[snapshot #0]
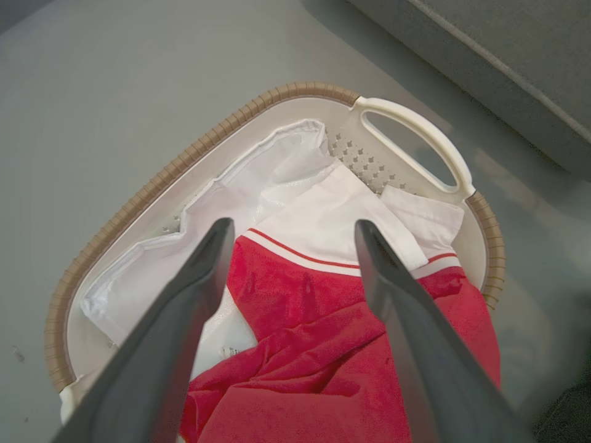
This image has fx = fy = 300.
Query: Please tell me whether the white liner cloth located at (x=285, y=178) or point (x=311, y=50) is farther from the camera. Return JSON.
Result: {"value": "point (x=311, y=50)"}
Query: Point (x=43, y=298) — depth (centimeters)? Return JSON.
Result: {"value_cm": 32.1}
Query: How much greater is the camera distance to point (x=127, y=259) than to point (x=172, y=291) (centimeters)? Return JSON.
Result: {"value_cm": 14.6}
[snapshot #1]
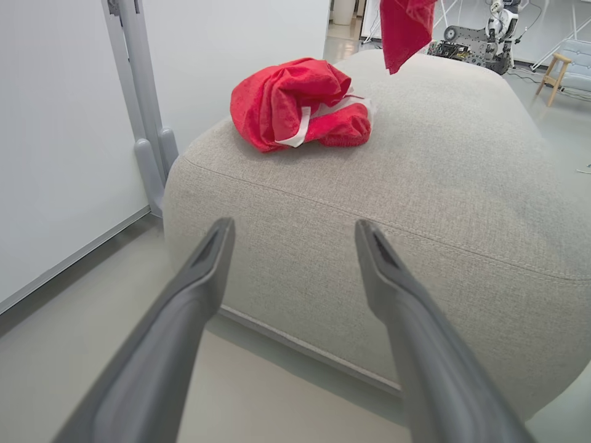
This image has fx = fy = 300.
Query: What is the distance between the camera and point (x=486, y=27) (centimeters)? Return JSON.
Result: {"value_cm": 258.1}
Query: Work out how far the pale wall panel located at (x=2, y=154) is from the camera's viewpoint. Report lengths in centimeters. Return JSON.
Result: {"value_cm": 40.3}
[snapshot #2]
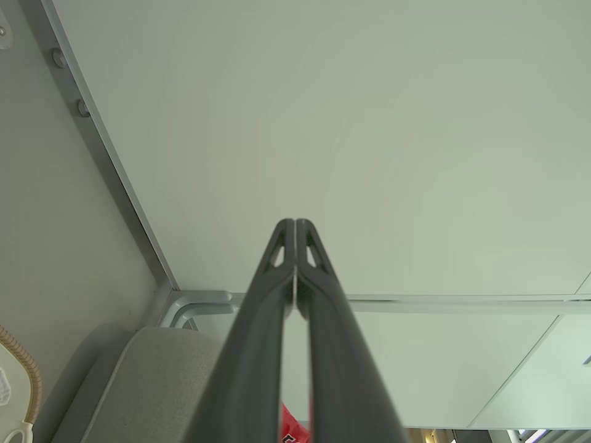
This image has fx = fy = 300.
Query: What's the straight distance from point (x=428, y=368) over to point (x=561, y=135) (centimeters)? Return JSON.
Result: {"value_cm": 82.2}
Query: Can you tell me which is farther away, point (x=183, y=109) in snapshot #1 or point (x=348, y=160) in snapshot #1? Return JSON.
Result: {"value": "point (x=183, y=109) in snapshot #1"}
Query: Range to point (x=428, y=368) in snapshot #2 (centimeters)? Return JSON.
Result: {"value_cm": 102.6}
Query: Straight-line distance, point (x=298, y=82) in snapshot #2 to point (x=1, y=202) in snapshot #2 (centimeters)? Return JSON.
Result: {"value_cm": 53.1}
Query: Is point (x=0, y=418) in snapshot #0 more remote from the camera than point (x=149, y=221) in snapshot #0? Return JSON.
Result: {"value": true}
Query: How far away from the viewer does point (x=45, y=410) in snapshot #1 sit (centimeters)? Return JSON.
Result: {"value_cm": 41.9}
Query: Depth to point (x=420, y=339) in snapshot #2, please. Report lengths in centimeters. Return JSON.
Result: {"value_cm": 93.3}
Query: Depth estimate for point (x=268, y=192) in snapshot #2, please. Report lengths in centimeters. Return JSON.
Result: {"value_cm": 66.2}
